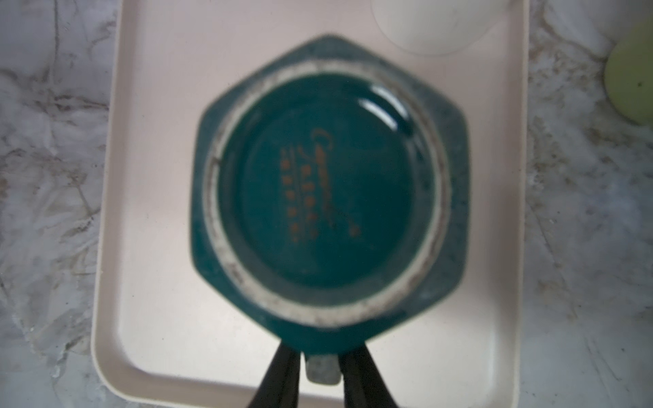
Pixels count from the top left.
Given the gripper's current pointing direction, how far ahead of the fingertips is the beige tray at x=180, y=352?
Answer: Approx. 0.037 meters
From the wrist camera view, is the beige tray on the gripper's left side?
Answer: Yes
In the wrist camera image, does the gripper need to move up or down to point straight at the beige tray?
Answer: Down
